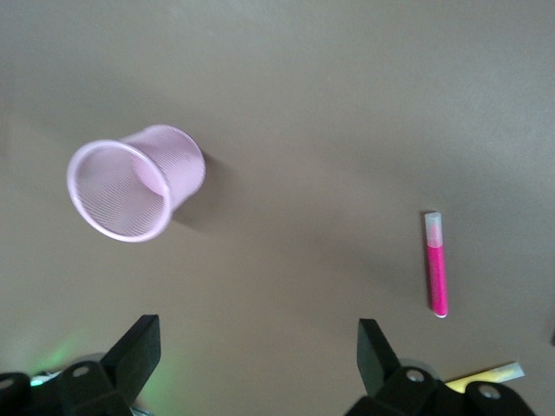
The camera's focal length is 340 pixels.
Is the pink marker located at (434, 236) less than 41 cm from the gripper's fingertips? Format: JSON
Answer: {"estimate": true}
